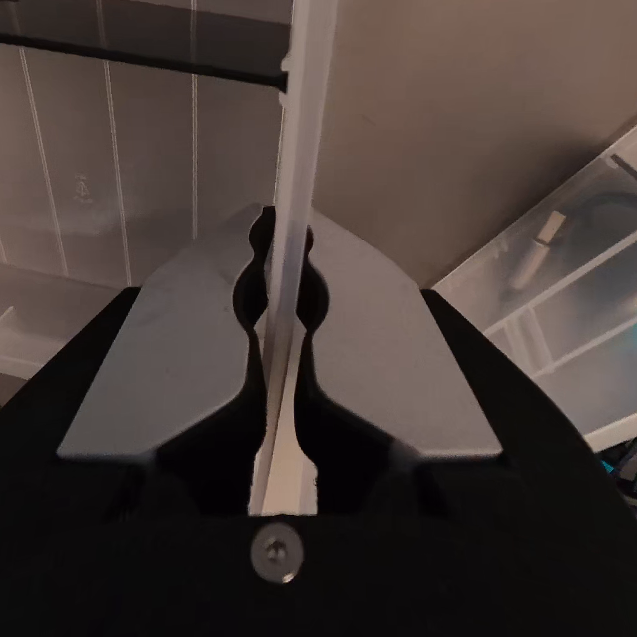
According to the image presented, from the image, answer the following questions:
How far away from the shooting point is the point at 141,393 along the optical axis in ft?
0.244

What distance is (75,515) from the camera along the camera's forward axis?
0.061m

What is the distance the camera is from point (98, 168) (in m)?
0.177

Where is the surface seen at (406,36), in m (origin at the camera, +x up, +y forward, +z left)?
(0.093, 0.134, -0.028)

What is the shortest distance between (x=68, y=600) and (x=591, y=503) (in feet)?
0.208

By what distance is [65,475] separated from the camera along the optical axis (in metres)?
0.064

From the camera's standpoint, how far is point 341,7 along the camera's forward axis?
13.0 centimetres

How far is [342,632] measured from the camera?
0.167 ft

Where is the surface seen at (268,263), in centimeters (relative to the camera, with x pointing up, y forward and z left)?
(1.6, 12.1, 1.4)

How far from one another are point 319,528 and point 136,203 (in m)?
0.170

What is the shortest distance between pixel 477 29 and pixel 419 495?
0.137m

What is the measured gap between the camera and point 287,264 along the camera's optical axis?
9.5 cm

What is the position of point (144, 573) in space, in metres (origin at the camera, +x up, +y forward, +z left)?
(-0.027, 0.053, 0.019)

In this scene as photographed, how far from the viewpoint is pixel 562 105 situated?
14.5cm

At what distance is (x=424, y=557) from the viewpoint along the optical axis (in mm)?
56

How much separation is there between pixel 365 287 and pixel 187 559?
0.195 ft
